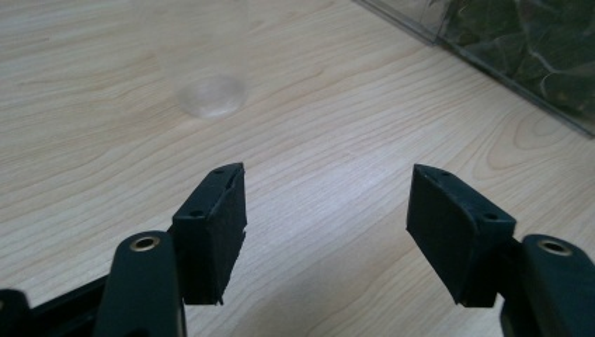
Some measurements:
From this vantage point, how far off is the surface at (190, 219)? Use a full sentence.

The surface at (190, 219) appears at a camera distance of 6.9 cm.

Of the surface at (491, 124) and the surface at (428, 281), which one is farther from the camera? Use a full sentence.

Of the surface at (428, 281) and the surface at (491, 124), the more remote from the camera is the surface at (491, 124).

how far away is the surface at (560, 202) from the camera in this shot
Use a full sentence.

Relative to the camera, the surface at (560, 202) sits at a depth of 16.5 cm.

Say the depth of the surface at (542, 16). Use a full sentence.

From where the picture was taken, the surface at (542, 16) is about 19.4 cm away.

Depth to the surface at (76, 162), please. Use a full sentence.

From the viewpoint of this photo, the surface at (76, 162) is 16.9 cm away.

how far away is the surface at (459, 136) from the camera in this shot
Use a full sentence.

Seen from the camera, the surface at (459, 136) lies at a depth of 19.4 cm.

